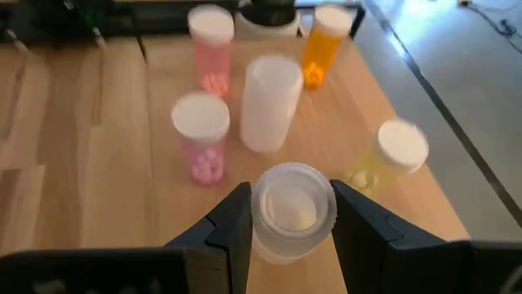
To grasp the tall plain white bottle at [267, 101], the gripper must open about 0.032 meters.
Of the held white bottle at [293, 207] and the pink bottle at [201, 134], the more distant from the viewpoint is the pink bottle.
